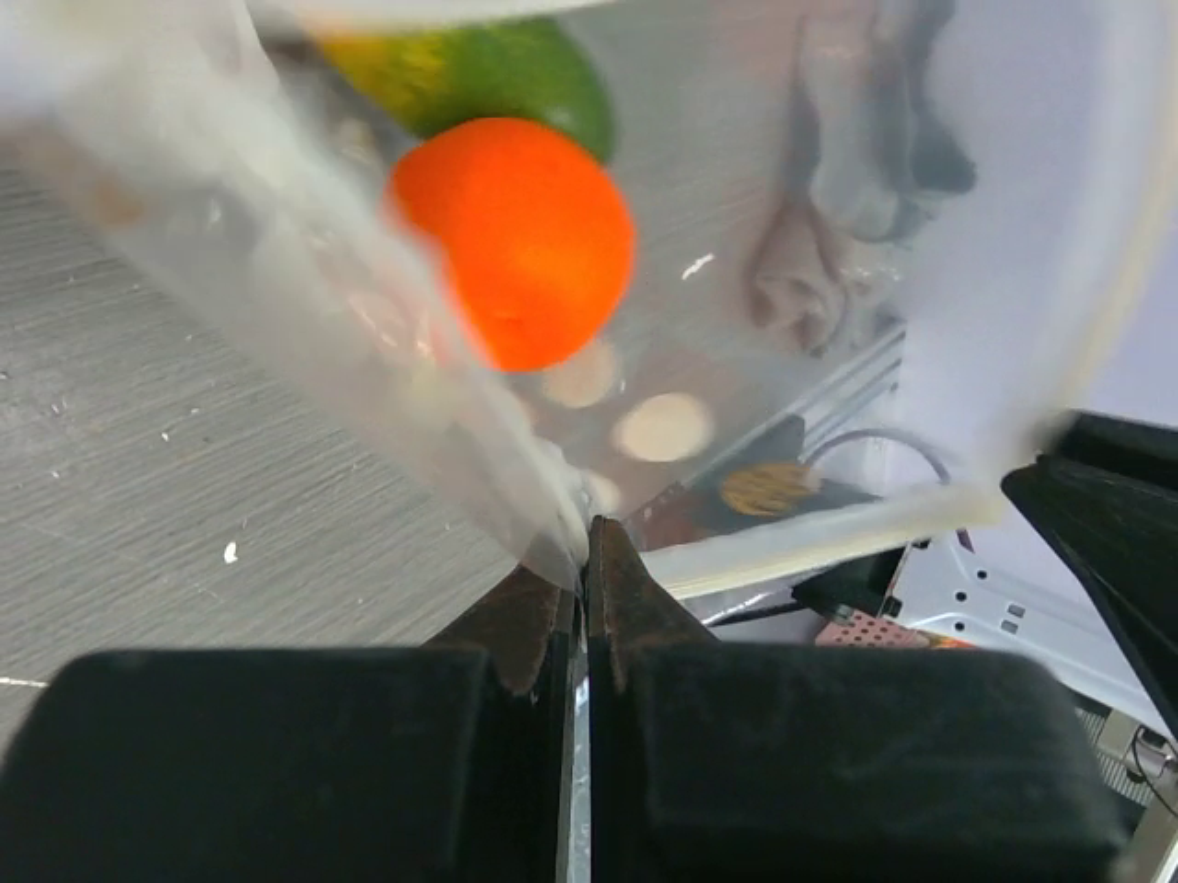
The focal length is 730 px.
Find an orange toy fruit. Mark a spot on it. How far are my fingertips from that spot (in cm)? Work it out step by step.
Where the fingertips would meet: pixel (579, 527), depth ~ 14.9 cm
Orange toy fruit: pixel (529, 219), depth ~ 19.1 cm
Ahead = object depth - fingertip depth = 19.1 - 14.9 = 4.2 cm
Right of the fingertips ~ -1.4 cm
Down from the fingertips ~ -7.7 cm
Straight-line distance = sqrt(ahead**2 + right**2 + down**2) = sqrt(4.2**2 + (-1.4)**2 + (-7.7)**2) = 8.9 cm
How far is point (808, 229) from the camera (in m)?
0.495
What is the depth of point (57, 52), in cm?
19.5
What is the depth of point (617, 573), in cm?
10.7
